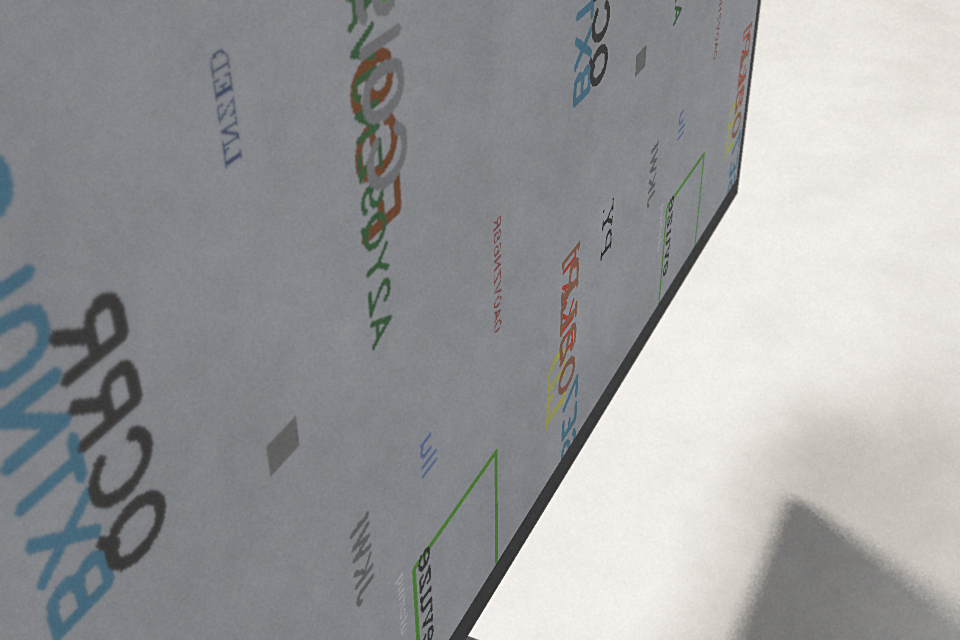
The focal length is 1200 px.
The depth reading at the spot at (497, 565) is 323 mm.
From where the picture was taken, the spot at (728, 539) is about 527 mm away.
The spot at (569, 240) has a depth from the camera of 313 mm.
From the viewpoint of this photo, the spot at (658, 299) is 422 mm away.
